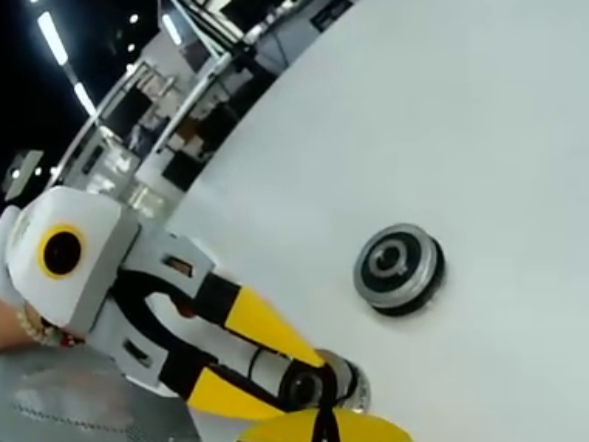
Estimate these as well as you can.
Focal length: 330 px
The distance of the surface at x=574, y=125 from the small metal wheel near x=314, y=385 is about 0.188m.
Of the surface at x=523, y=112 and the small metal wheel near x=314, y=385, the camera is farther from the surface at x=523, y=112.
By my estimate, the surface at x=336, y=5 is 1.807m from the camera.
